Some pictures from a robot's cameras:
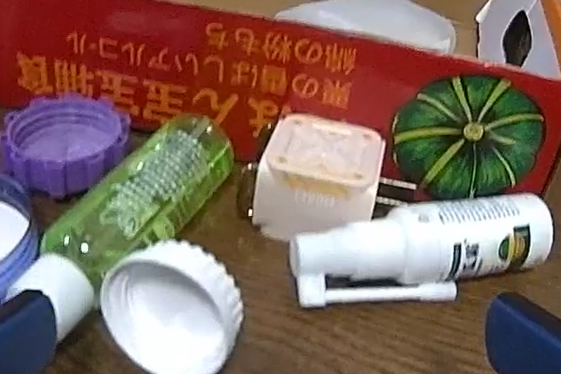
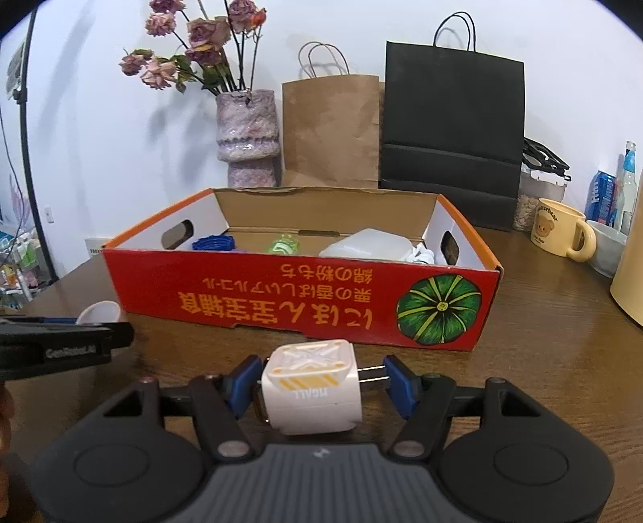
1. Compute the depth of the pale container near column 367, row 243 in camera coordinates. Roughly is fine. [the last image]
~27 cm
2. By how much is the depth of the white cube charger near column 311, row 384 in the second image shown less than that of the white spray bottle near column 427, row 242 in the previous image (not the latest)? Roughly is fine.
11 cm
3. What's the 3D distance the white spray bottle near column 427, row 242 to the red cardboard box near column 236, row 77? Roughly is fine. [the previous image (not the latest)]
~10 cm
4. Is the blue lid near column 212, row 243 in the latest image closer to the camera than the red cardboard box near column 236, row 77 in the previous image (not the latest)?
no
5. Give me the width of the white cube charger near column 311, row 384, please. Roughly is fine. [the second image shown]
~4 cm
